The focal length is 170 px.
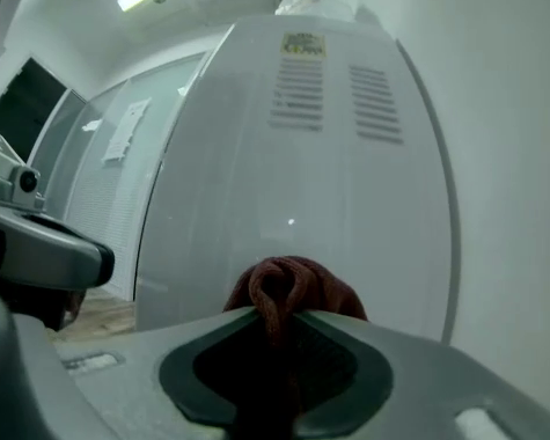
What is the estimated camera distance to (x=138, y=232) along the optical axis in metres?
0.983

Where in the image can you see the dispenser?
(302, 155)

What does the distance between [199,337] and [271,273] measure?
0.169ft

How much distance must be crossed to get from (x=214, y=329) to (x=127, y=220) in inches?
54.16

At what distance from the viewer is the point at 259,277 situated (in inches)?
3.96

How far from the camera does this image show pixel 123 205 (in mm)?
1058

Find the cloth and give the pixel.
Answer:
(297, 285)

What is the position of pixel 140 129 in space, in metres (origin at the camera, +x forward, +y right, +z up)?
(1.214, -1.172, 0.788)

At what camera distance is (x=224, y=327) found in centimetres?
7.6

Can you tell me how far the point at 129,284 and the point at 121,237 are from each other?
32.8cm

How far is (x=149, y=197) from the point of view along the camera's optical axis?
1.022 meters

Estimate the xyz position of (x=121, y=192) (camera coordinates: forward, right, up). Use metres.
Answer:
(1.090, -1.179, 0.208)

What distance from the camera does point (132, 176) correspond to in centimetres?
110.1

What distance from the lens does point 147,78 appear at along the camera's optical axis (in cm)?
145.8

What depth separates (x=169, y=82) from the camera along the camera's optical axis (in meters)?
1.329

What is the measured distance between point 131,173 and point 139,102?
35.93 inches
